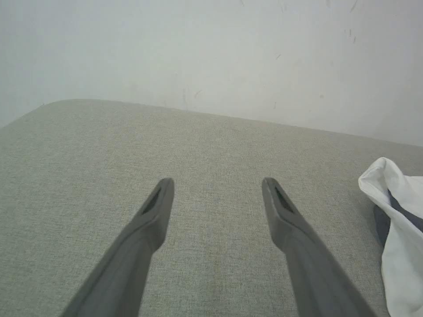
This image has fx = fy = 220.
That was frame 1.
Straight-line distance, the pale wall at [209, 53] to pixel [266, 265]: fifty-three centimetres.
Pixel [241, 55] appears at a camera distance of fifty-six centimetres.
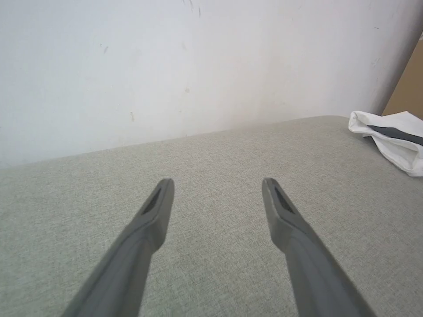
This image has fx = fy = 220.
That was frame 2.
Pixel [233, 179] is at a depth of twenty-six centimetres.
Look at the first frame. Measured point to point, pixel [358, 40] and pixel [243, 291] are sixty-four centimetres apart.
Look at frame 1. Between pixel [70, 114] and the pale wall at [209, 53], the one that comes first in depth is pixel [70, 114].
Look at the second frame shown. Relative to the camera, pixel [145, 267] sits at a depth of seven centimetres.
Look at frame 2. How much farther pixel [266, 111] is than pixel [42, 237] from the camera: forty-four centimetres.
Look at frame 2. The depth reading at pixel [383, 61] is seventy-seven centimetres.
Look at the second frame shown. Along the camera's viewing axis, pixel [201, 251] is eighteen centimetres out.
